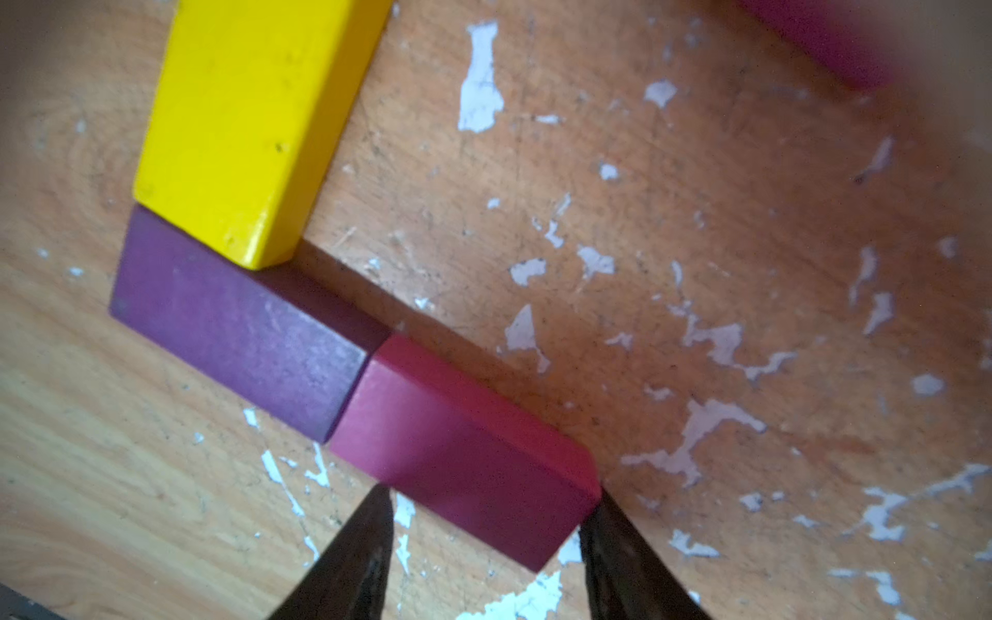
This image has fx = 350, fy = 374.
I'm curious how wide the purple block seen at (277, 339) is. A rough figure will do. 3 centimetres
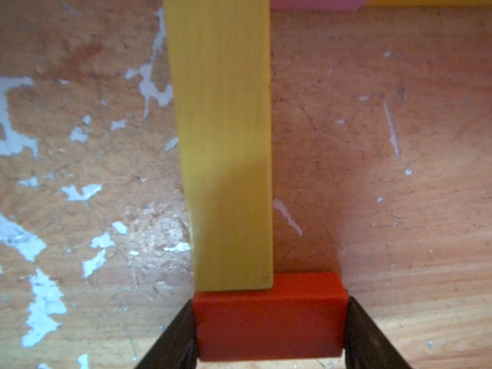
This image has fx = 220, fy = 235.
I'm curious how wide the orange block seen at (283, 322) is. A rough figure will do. 3 centimetres
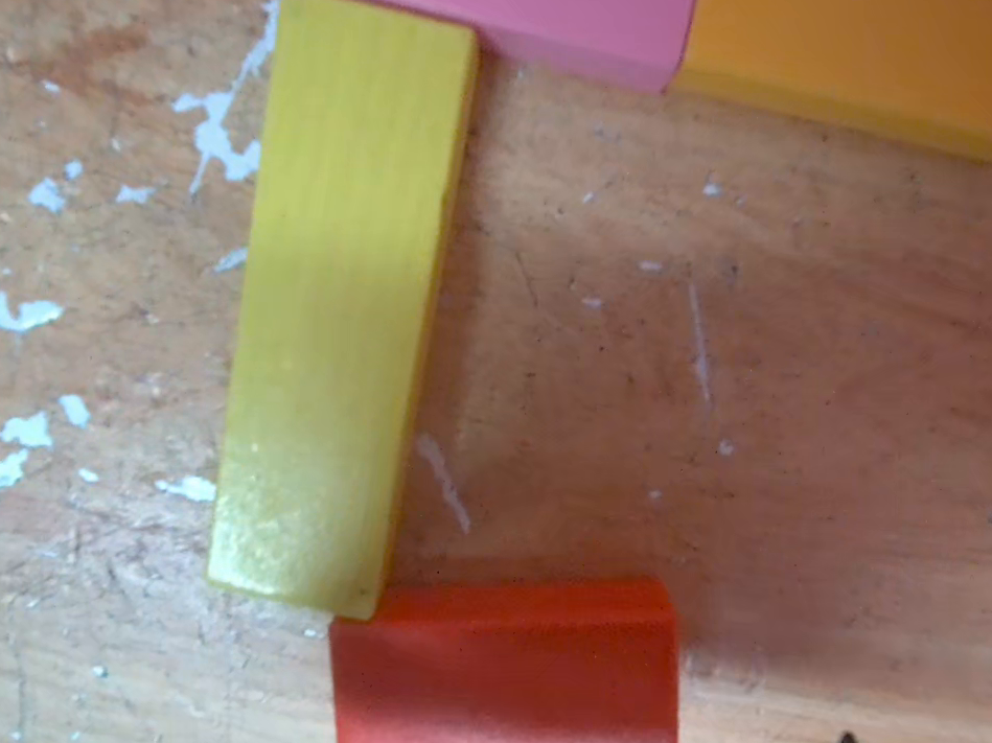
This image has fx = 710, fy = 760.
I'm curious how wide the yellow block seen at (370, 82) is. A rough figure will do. 3 centimetres
